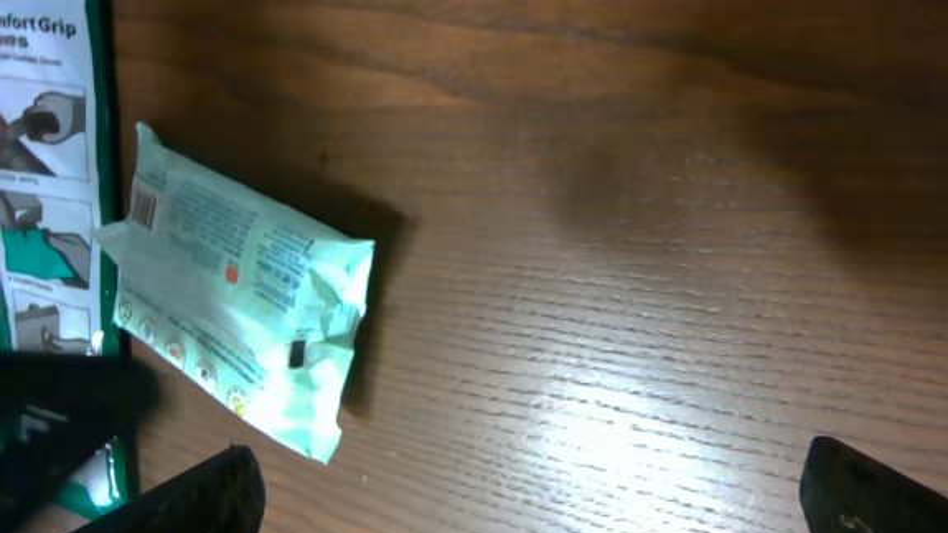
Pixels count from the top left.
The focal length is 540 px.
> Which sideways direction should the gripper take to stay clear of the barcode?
right
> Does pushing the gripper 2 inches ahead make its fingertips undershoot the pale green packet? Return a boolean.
true
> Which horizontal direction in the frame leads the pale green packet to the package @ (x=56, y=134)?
left
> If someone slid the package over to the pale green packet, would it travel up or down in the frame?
down
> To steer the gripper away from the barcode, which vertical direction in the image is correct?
down
